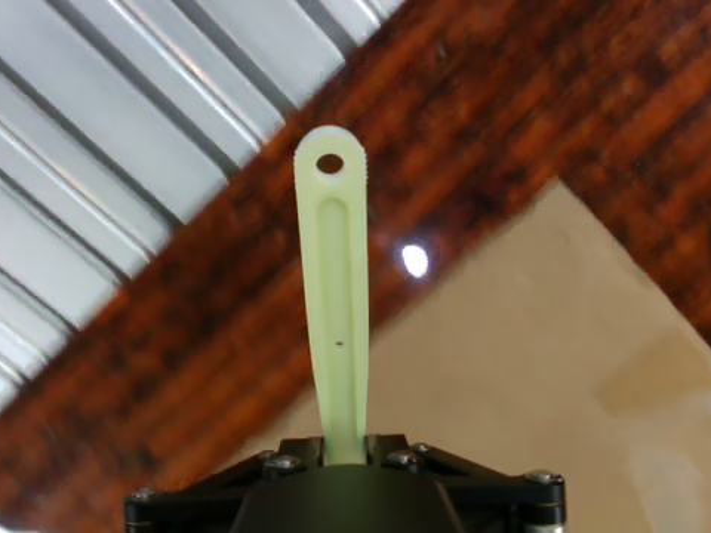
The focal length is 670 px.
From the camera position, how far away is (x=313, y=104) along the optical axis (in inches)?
12.35

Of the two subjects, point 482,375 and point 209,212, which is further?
point 482,375

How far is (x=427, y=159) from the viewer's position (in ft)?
1.073

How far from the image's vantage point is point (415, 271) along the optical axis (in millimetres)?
347

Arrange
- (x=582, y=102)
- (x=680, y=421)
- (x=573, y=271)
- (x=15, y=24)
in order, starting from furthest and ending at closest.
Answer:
(x=680, y=421)
(x=573, y=271)
(x=582, y=102)
(x=15, y=24)

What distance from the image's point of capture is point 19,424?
0.358m

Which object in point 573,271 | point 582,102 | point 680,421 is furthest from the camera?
point 680,421

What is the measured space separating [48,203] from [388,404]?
20.4 cm

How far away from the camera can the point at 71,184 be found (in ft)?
1.041

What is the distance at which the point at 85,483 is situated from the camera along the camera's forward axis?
37.5 cm

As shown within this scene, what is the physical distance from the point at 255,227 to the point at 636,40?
0.201m

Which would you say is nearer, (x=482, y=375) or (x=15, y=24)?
(x=15, y=24)

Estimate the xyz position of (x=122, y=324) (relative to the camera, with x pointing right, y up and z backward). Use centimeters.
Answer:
(-12.0, -3.0, -34.3)

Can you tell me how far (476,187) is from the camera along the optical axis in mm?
334

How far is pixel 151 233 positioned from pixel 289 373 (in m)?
0.104

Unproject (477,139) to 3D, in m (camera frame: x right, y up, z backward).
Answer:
(0.059, 0.061, -0.326)

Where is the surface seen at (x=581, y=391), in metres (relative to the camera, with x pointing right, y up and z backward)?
(0.127, -0.071, -0.378)

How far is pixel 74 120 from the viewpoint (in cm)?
30.8

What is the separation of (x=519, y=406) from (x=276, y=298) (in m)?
0.151

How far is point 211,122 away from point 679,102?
0.740 feet

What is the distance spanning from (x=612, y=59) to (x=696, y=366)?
0.589ft

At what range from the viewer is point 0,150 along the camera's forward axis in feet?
1.015

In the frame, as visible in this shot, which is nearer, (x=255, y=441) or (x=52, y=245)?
(x=52, y=245)
